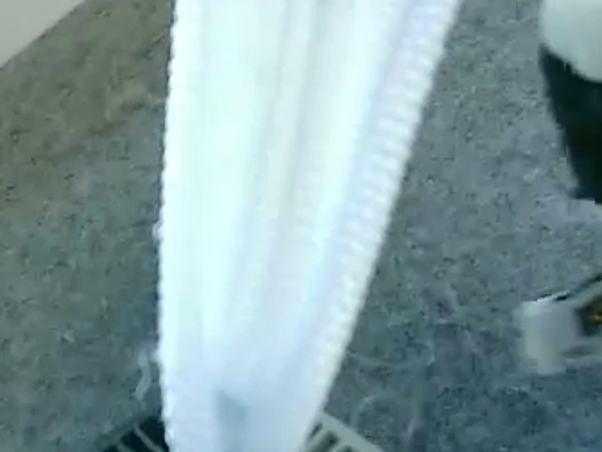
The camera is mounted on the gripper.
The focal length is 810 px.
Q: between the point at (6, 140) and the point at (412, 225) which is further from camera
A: The point at (6, 140)
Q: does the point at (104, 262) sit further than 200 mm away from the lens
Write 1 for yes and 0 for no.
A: 1
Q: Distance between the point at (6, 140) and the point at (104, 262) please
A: 110 mm
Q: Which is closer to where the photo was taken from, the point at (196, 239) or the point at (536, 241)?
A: The point at (196, 239)
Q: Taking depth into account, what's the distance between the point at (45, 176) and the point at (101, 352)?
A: 107 mm
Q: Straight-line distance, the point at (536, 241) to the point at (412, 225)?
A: 42 mm
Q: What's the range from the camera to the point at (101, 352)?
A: 299 mm
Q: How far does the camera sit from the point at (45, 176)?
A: 368 mm
